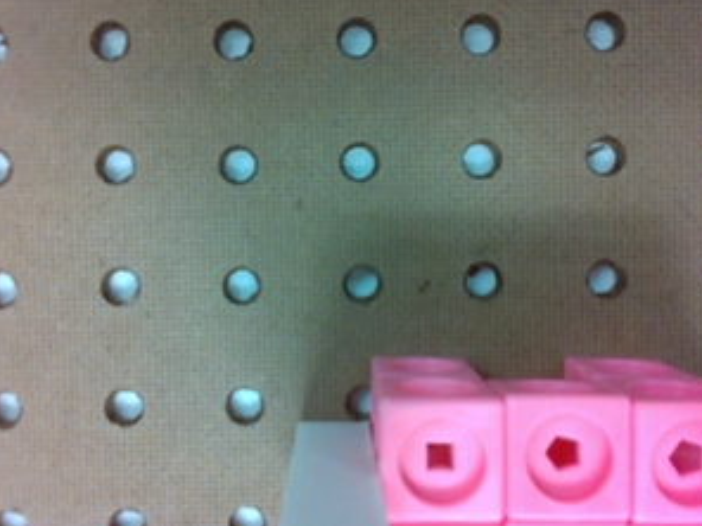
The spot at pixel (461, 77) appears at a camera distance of 15 centimeters.
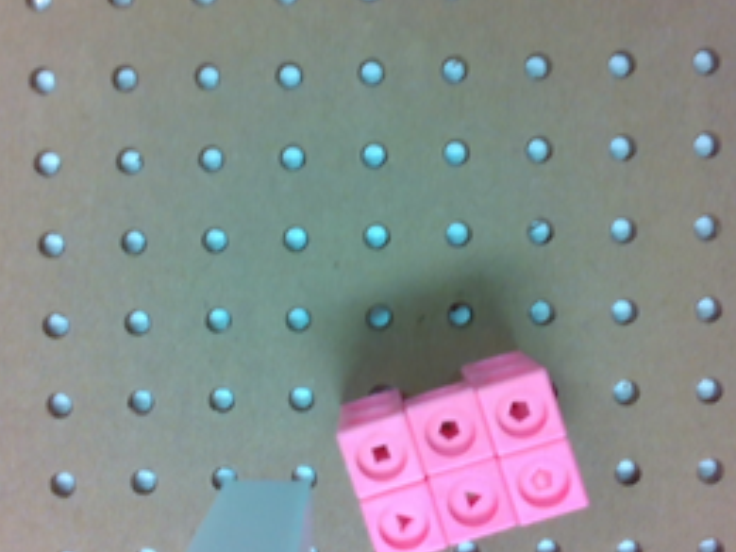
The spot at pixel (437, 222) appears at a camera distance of 27 centimeters.
